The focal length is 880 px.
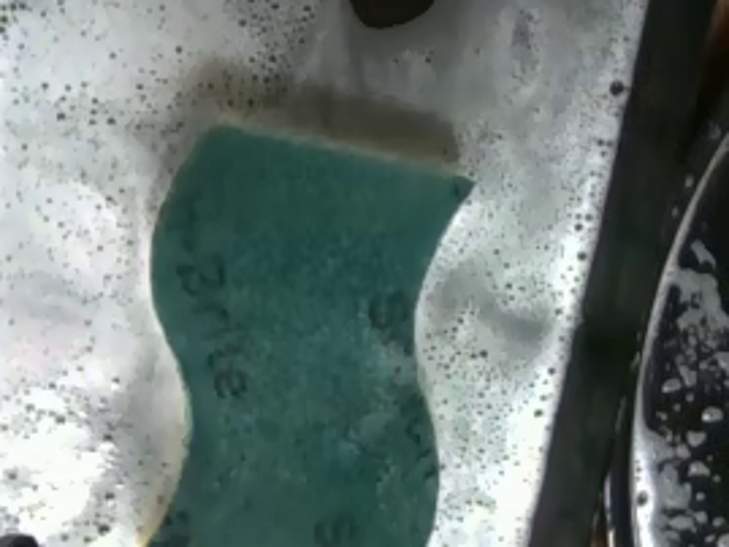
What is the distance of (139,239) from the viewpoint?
0.230 metres

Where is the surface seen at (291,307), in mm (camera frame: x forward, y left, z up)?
(214, 17, -8)

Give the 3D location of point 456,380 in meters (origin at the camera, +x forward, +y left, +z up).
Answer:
(0.242, -0.026, -0.029)

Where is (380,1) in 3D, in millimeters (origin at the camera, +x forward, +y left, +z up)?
(230, -4, 71)

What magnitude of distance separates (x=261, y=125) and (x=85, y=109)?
44 millimetres

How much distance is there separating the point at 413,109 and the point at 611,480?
0.393ft

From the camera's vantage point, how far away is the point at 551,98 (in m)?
0.237

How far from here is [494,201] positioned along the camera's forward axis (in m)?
0.239

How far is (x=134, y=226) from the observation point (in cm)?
23.0

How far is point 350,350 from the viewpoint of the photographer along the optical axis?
218 millimetres

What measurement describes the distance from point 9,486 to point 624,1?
208mm

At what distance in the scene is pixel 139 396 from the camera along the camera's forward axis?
23.4 centimetres

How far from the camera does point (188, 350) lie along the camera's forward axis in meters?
0.214

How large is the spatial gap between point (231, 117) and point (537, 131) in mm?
82

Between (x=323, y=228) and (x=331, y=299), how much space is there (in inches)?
0.68

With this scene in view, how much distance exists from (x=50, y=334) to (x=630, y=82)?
0.553ft

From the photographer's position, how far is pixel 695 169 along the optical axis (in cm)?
24.6

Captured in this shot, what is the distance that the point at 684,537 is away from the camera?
259 millimetres
